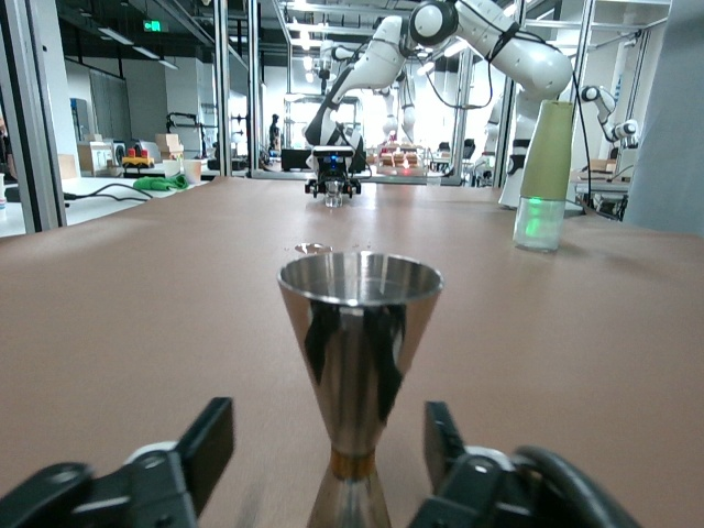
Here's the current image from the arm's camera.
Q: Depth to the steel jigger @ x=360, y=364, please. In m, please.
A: 0.115 m
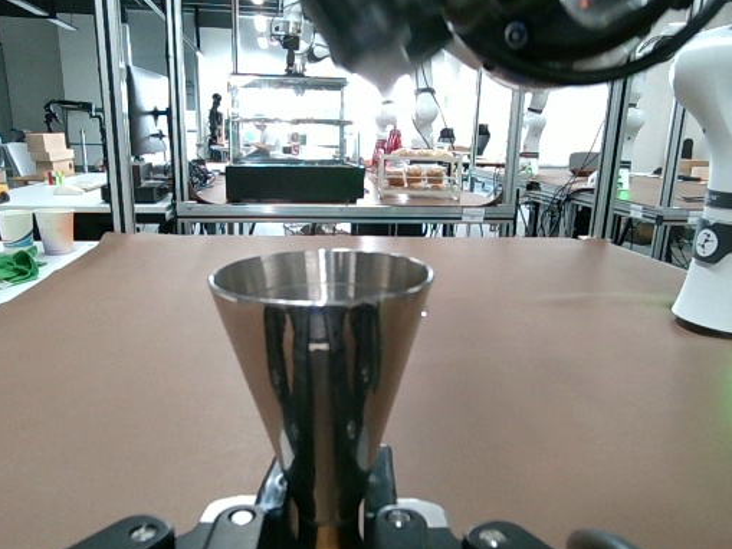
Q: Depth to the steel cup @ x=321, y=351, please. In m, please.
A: 0.105 m
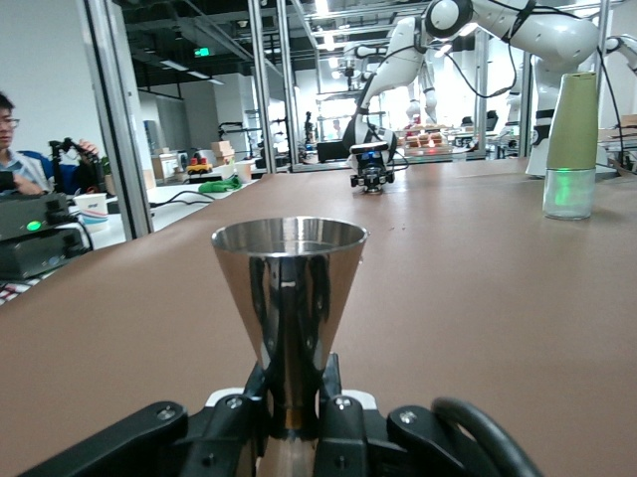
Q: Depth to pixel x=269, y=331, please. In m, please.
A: 0.114 m
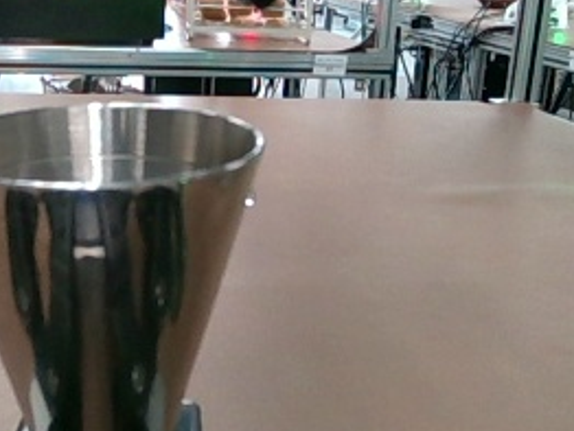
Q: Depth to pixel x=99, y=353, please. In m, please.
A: 0.114 m
